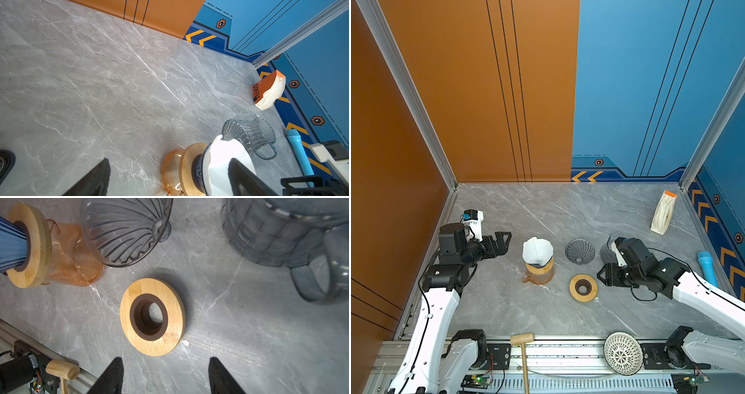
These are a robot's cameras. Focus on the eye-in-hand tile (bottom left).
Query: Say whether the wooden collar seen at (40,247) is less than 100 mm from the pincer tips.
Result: No.
